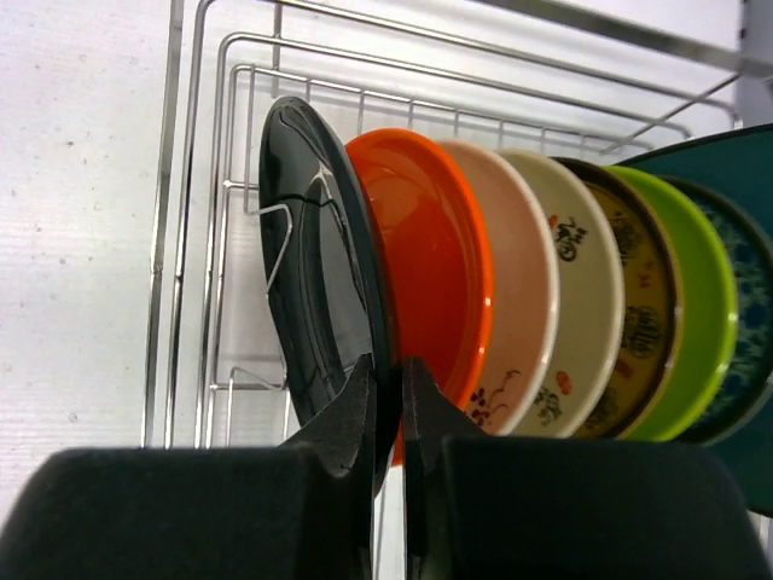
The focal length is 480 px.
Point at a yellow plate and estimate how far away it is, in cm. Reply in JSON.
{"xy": [650, 266], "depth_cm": 19.8}
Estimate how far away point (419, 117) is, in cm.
29.9
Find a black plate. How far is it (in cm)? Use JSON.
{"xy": [329, 295], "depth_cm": 19.6}
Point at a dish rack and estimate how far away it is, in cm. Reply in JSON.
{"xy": [215, 392], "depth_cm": 27.2}
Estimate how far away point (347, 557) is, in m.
0.060
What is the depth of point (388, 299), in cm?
13.3
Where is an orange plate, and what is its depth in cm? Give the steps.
Location: (419, 193)
Endpoints: (400, 130), (470, 395)
Size in the image = sqrt((470 - 400)^2 + (395 - 130)^2) = 274 px
Physical size ≈ 10.9 cm
Distance from the camera = focal length * physical size / size in the image = 480 * 10.9 / 274 = 19.1 cm
